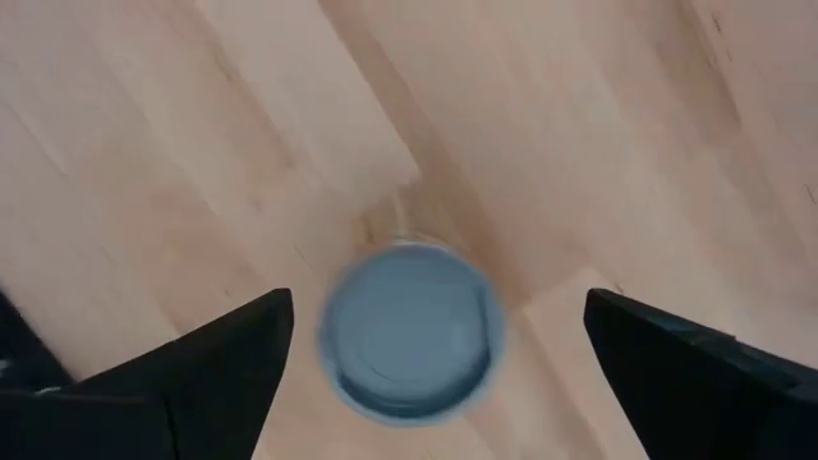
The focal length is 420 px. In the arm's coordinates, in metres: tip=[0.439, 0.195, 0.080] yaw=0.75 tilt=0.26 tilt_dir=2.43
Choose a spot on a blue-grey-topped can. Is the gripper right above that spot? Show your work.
Blue-grey-topped can: at (413, 323)
Going straight down, the gripper lands at: (441, 278)
Offset right in the image ~ -0.009 m
Offset up in the image ~ -0.016 m
Image right, in the arm's axes = (cos(yaw), sin(yaw)) = (cos(0.75), sin(0.75)) = (0.732, 0.682)
Image up, in the arm's axes = (-sin(yaw), cos(yaw)) = (-0.682, 0.732)
Move = offset right * image right + offset up * image up = -0.009 * (0.732, 0.682) + (-0.016) * (-0.682, 0.732) = (0.004, -0.018) m
New position = tip + move = (0.439, 0.195) + (0.004, -0.018) = (0.443, 0.177) m
Distance to move = sqrt(0.004**2 + (-0.018)**2) = 0.018 m
Lined up (within 0.02 m)? 0.018 < 0.02, so yes
